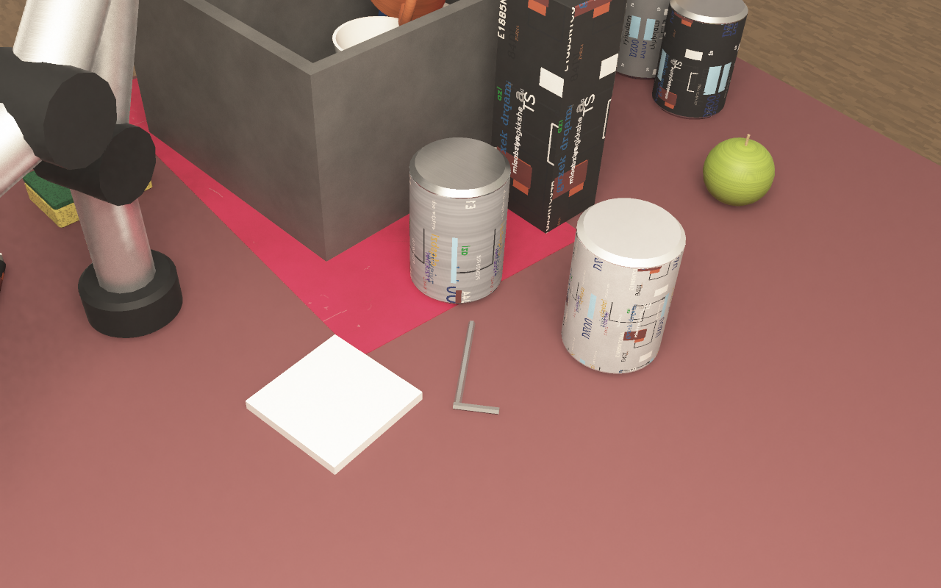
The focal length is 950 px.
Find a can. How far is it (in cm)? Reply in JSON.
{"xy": [621, 284], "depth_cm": 62.8}
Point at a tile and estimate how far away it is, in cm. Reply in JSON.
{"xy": [334, 403], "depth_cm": 65.1}
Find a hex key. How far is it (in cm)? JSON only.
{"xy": [462, 378], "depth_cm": 67.6}
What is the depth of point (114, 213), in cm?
63.8
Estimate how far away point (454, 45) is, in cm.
75.2
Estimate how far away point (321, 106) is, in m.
0.677
